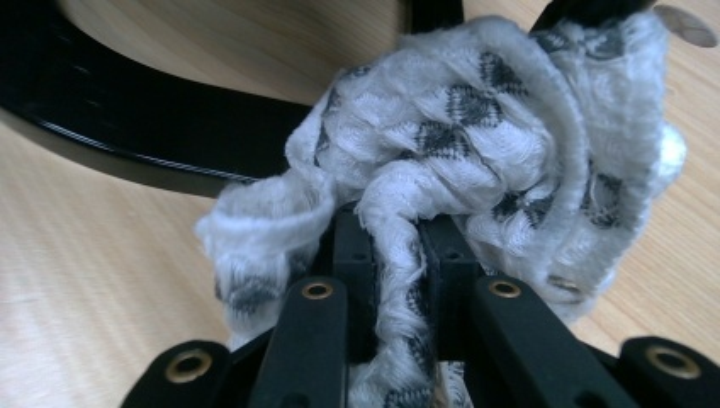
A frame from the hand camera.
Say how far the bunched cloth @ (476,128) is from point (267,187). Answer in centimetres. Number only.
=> 4.9
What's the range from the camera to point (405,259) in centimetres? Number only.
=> 7.9
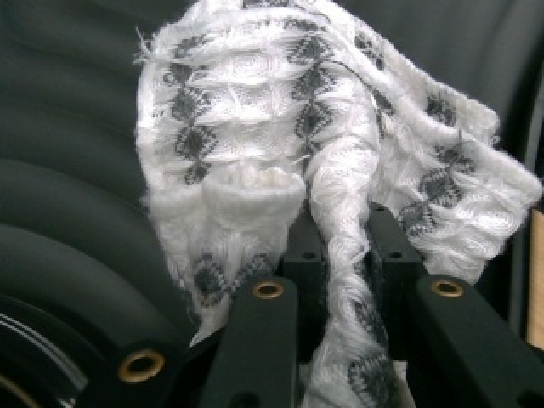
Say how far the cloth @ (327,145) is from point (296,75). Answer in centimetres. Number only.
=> 2.5
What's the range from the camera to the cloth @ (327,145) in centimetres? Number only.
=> 10.6
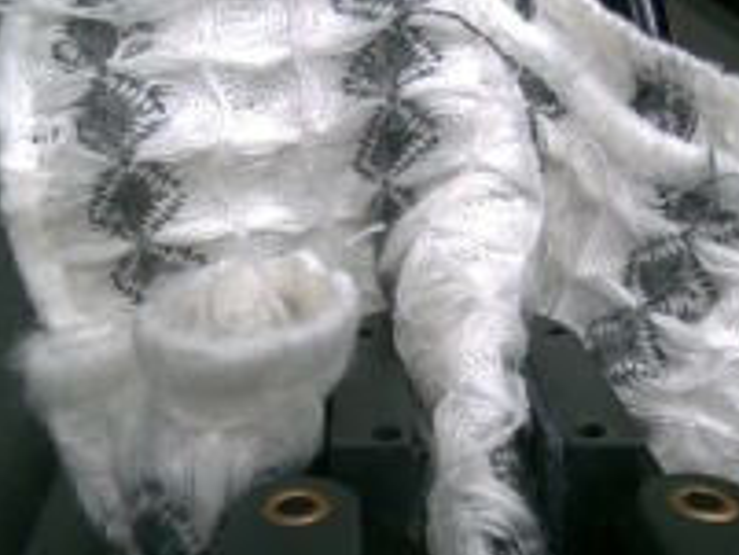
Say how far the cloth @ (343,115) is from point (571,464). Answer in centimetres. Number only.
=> 6.7
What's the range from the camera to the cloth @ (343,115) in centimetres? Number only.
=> 12.3
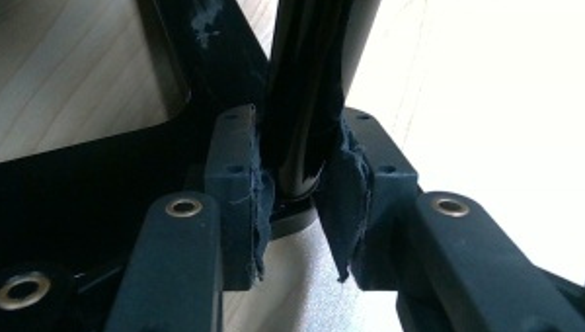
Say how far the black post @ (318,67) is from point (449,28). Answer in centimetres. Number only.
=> 12.5
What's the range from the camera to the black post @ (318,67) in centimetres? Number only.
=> 7.8
